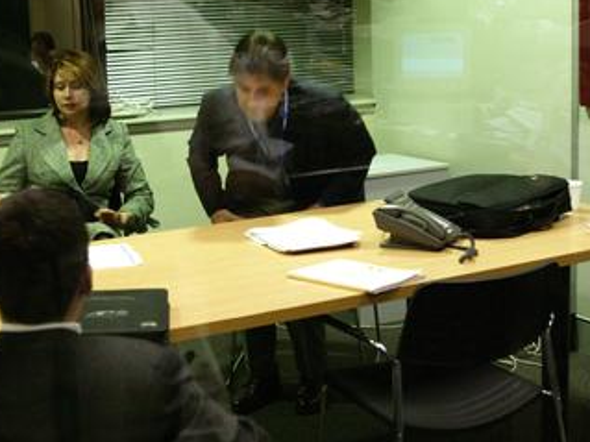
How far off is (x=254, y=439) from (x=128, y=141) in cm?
237

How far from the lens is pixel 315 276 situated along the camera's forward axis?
3033 mm

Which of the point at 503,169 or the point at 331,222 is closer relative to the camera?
the point at 331,222

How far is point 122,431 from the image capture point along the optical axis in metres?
1.73

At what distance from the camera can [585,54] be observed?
175 inches

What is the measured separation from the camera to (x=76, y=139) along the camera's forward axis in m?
4.03

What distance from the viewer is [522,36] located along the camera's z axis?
4.74 metres

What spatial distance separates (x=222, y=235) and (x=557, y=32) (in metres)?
1.81

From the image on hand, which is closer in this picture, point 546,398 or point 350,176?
point 546,398

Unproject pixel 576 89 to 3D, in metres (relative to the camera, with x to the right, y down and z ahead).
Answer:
(1.13, -0.53, 4.54)

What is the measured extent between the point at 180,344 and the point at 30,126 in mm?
1668

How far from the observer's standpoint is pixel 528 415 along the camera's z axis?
4057 mm

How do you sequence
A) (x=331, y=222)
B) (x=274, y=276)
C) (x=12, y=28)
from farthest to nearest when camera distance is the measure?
(x=12, y=28)
(x=331, y=222)
(x=274, y=276)

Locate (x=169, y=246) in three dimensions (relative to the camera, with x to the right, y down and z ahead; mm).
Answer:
(-393, 81, 3447)

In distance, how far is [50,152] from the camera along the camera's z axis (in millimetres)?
3964

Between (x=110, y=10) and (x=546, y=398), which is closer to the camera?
(x=546, y=398)

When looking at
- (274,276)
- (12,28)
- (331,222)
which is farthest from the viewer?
(12,28)

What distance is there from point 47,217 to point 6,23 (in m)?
3.15

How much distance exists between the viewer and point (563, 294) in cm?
328

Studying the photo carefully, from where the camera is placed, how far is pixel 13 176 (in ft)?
13.0

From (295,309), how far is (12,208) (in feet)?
3.69

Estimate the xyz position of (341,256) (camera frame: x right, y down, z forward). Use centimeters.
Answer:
(14, 10, 332)

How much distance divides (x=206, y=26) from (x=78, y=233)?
3501 mm
